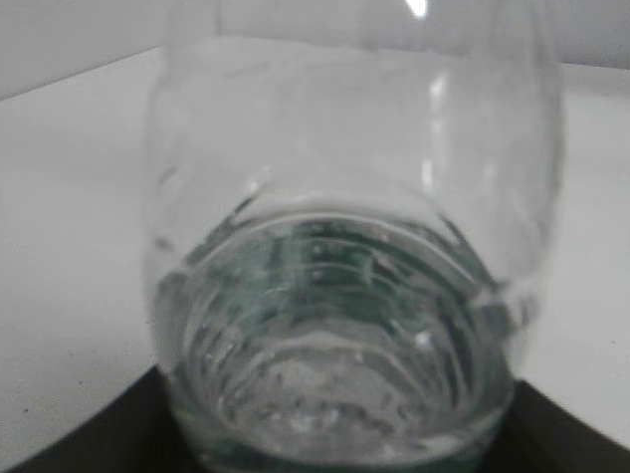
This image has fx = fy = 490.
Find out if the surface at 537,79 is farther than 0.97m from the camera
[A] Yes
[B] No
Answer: B
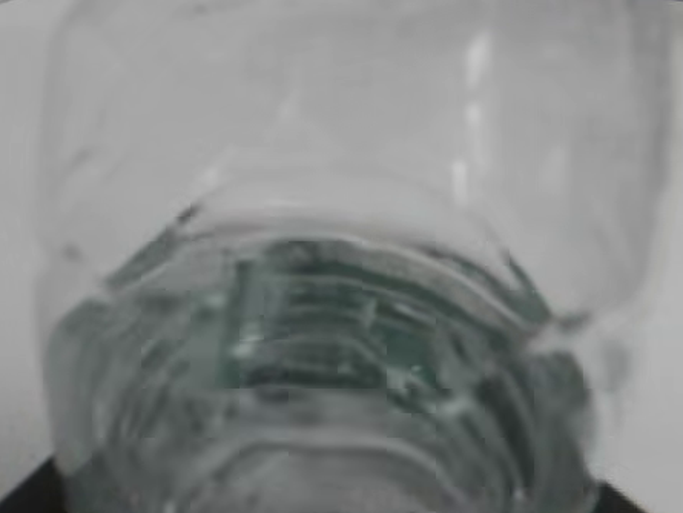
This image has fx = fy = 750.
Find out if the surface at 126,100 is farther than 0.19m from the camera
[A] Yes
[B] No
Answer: A
